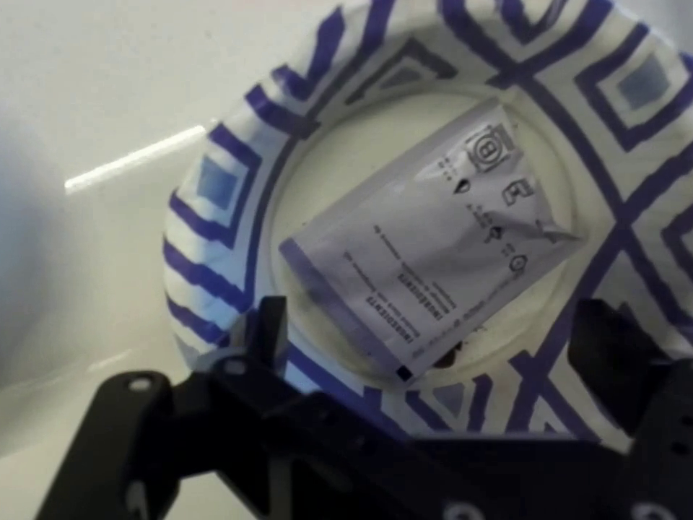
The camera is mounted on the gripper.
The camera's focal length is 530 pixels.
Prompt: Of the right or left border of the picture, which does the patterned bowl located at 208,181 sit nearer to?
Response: left

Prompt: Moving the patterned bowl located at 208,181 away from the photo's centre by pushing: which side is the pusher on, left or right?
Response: right

